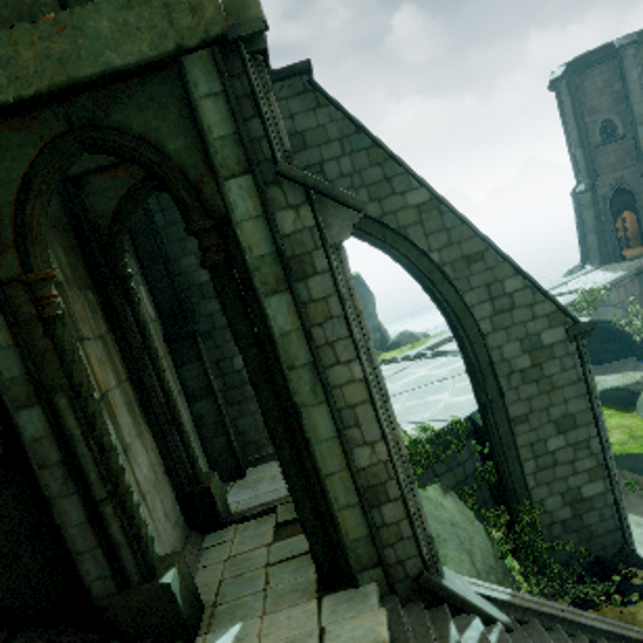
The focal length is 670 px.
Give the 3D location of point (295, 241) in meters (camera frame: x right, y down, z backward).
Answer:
(-0.30, -0.96, -8.53)

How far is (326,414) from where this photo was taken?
28.3 ft

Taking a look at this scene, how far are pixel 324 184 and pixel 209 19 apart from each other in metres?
2.20

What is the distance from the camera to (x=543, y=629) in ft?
30.0

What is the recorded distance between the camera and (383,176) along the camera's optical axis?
40.8 feet

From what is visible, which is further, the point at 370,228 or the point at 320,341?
the point at 370,228

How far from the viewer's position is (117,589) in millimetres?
8710

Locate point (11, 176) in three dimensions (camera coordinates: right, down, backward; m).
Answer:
(-3.63, -1.66, -8.38)

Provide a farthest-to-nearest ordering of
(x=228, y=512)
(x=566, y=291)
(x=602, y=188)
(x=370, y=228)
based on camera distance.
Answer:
(x=602, y=188) → (x=566, y=291) → (x=228, y=512) → (x=370, y=228)

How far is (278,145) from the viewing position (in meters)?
8.58

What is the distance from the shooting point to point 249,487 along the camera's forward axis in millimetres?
15306

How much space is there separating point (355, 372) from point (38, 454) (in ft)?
13.6

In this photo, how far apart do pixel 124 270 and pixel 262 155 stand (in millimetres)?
5194

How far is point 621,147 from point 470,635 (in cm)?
2935

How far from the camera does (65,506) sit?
8617 millimetres

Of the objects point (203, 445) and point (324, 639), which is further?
point (203, 445)

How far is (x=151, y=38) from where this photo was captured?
322 inches

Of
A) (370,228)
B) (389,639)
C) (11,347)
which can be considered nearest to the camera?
(389,639)

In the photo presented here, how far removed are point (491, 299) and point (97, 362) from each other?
713cm

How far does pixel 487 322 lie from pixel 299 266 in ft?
17.8

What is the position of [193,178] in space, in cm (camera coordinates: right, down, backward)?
(-153, -168, -844)

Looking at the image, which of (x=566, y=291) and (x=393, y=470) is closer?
(x=393, y=470)

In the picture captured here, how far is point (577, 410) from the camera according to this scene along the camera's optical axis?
506 inches
